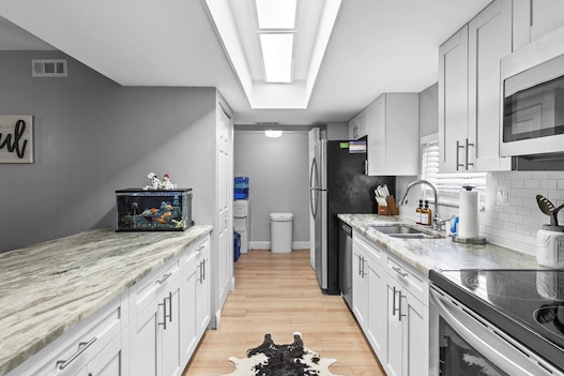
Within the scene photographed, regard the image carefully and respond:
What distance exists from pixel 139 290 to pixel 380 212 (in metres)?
2.93

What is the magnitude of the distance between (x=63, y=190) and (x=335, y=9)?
9.12 feet

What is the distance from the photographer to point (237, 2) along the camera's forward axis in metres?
2.27

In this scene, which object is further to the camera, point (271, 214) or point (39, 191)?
point (271, 214)

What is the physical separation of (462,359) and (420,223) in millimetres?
1887

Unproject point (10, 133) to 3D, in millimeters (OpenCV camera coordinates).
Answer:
(-2415, -485, 3102)

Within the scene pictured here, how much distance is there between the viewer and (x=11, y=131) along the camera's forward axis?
3103 millimetres

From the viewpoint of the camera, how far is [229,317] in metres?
3.47

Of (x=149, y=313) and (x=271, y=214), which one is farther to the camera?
(x=271, y=214)

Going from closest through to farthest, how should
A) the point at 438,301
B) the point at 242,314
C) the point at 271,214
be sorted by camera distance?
1. the point at 438,301
2. the point at 242,314
3. the point at 271,214

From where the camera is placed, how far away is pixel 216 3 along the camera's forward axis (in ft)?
6.25

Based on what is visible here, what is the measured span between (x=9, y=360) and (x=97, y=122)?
2.76 meters

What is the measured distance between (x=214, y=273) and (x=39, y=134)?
202cm

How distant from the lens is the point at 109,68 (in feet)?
8.70

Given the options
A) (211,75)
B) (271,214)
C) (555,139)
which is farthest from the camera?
(271,214)

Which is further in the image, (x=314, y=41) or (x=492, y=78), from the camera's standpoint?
(x=314, y=41)

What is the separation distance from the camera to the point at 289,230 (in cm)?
644

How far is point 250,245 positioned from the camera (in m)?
6.77

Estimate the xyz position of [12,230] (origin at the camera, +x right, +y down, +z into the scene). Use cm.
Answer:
(-240, 38, 313)

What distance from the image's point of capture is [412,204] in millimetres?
3678

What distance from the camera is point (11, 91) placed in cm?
311

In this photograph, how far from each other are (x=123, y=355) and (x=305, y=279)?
3462mm

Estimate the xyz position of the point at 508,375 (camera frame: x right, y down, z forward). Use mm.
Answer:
(641, 529, 990)
